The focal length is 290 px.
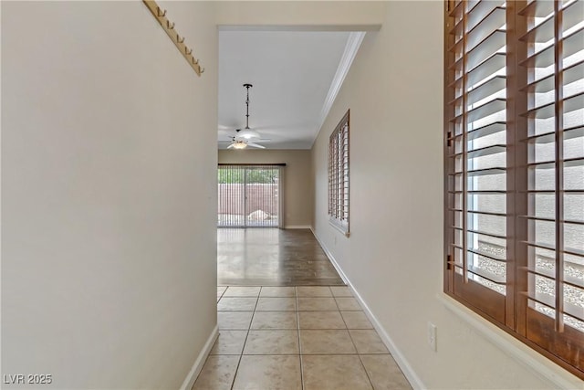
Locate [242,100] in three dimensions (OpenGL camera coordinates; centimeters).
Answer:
(-84, 160, -487)

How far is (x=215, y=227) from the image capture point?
87.7 inches

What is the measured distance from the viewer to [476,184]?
1.17 m

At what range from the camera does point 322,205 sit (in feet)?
21.1

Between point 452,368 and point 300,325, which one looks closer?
point 452,368

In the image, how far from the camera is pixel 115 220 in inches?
37.1

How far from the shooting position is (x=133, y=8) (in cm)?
104

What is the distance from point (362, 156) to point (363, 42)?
1086mm

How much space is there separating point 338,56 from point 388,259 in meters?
2.42

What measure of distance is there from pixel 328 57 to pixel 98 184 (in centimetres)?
314

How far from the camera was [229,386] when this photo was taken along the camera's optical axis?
169 cm

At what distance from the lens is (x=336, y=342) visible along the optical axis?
7.19 ft

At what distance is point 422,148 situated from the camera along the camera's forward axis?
162cm

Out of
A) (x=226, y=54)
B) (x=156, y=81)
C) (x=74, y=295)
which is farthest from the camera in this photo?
(x=226, y=54)

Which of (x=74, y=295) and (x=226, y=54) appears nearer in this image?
(x=74, y=295)

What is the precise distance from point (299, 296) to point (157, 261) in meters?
2.19

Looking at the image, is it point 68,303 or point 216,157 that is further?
point 216,157

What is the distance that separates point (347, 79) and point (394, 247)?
2395 millimetres

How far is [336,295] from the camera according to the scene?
10.4 ft

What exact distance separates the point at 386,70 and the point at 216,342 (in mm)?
2424

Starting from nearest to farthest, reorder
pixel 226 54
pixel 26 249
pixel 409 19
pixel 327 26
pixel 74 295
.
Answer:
pixel 26 249
pixel 74 295
pixel 409 19
pixel 327 26
pixel 226 54

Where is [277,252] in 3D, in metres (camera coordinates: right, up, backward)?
(-0.28, -1.12, -5.61)

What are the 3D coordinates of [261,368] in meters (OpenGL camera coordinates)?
(-0.20, -1.12, -1.87)
